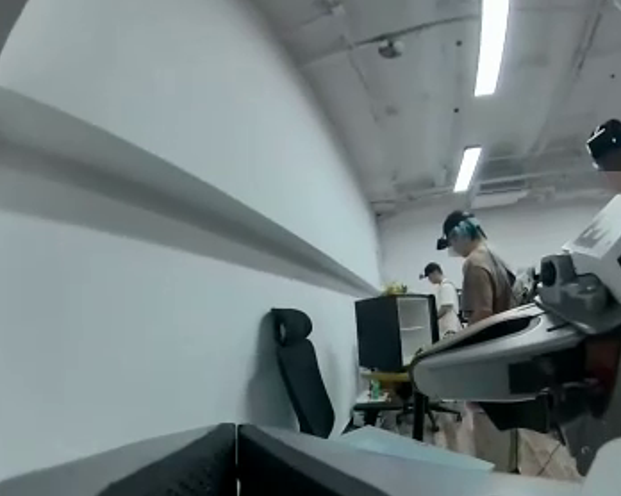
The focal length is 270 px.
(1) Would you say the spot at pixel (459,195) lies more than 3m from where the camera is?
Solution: yep
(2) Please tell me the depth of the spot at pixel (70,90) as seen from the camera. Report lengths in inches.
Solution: around 13.8in
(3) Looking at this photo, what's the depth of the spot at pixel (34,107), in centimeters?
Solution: around 29.6cm
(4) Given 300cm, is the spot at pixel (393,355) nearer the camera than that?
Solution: yep
